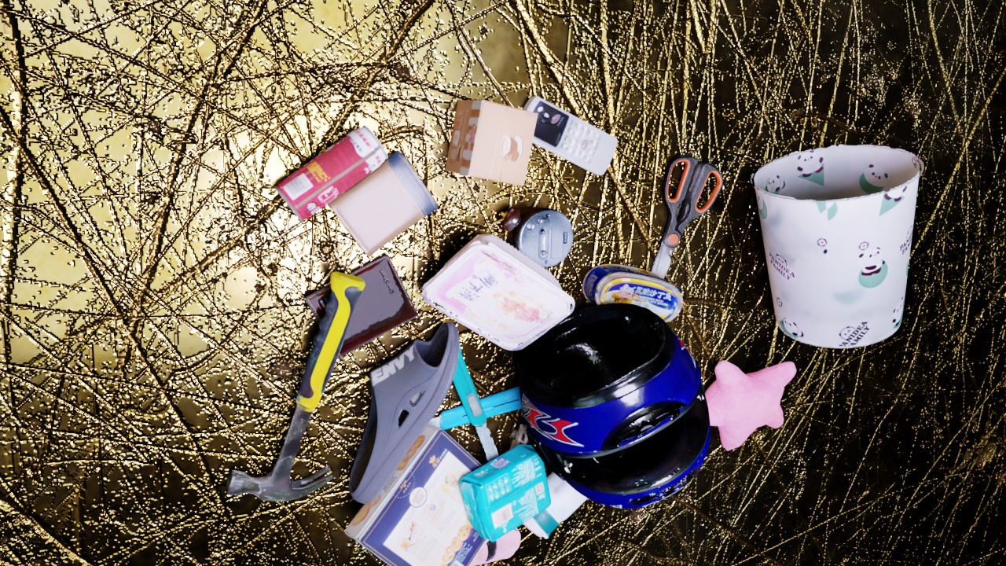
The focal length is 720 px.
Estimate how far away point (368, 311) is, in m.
0.936
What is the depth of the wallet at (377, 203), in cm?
91.9
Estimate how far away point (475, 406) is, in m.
1.016
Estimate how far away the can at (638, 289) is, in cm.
107.1
